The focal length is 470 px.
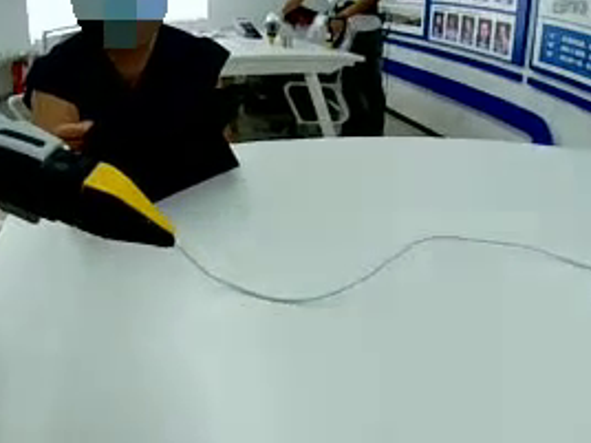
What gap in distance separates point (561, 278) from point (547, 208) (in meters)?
0.200

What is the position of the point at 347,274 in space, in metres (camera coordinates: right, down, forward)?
(0.045, 0.045, 0.398)

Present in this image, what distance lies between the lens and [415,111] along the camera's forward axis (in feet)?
12.828

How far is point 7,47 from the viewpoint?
3.620m

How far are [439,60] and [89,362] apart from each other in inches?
144.52

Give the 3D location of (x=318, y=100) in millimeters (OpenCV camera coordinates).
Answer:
(113, -582, 2169)

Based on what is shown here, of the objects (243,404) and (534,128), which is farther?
(534,128)

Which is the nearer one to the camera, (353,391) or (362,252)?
(353,391)

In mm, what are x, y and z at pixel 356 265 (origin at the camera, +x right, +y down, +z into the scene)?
(54, 38, 410)

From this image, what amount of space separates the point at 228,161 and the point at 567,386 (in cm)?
48.3

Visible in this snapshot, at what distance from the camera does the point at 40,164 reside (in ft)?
0.597

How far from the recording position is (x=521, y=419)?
0.255 metres

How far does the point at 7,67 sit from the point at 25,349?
4.443 m

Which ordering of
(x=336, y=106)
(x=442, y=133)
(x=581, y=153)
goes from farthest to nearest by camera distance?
(x=442, y=133), (x=336, y=106), (x=581, y=153)

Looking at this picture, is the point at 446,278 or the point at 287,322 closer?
the point at 287,322

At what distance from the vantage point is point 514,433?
0.245 m

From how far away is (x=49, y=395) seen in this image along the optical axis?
10.10 inches

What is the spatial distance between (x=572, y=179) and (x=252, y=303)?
65.1cm

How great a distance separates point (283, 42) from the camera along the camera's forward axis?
2.559m

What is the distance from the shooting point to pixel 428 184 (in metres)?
0.606

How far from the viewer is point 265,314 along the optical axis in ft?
1.125

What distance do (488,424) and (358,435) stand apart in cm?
8.6

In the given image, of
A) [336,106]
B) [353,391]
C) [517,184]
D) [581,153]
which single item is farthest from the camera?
[336,106]
